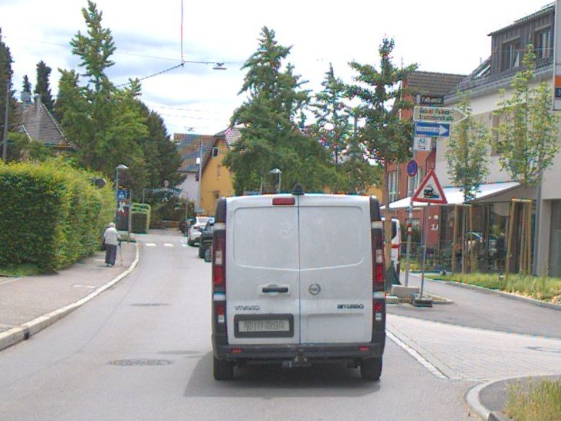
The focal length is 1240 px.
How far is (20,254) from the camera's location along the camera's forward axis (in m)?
32.7

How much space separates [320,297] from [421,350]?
5.00m

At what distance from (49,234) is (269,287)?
2146 centimetres

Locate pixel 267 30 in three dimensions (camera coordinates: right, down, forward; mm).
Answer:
(-772, -10737, 77704)

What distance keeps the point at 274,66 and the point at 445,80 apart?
1235cm

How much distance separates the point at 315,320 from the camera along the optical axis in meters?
12.5

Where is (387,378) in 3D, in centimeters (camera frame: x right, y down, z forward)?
(114, 170, 1310)

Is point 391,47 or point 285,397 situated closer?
point 285,397

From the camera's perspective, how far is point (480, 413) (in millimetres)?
10903

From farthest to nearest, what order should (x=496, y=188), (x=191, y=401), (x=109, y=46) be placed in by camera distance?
(x=109, y=46), (x=496, y=188), (x=191, y=401)

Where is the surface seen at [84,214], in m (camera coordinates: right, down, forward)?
(-6.20, 0.13, 39.43)

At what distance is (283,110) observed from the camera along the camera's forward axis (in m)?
77.9

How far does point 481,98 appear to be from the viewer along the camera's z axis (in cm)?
5121

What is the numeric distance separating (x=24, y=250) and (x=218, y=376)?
20668mm

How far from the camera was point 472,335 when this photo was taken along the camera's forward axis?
2128 centimetres

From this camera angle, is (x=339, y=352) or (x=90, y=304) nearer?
(x=339, y=352)

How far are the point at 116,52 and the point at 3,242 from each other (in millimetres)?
45271

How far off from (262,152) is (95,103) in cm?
1359

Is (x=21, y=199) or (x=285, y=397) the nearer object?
(x=285, y=397)

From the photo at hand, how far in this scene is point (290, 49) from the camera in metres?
76.9

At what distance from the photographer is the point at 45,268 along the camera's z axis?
3321 centimetres

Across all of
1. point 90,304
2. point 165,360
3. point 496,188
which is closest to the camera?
point 165,360

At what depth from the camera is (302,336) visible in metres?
12.4
